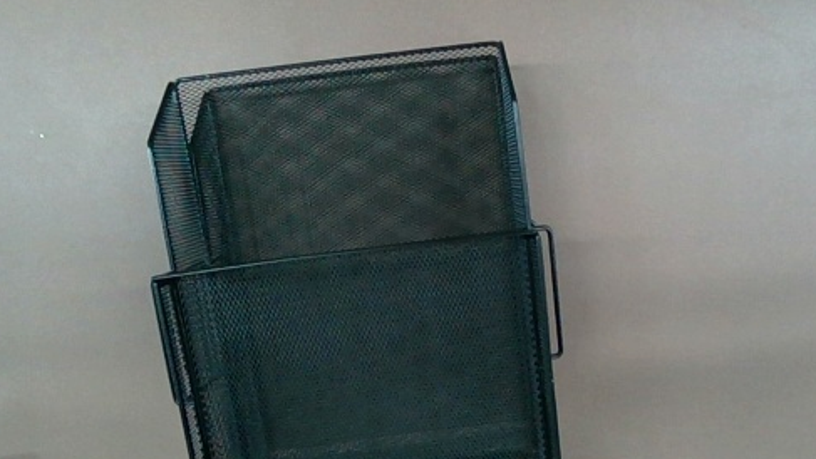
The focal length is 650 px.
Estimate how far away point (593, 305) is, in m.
0.572
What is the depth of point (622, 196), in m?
0.558
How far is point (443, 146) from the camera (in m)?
0.548
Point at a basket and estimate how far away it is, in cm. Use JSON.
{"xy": [354, 300], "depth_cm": 56.3}
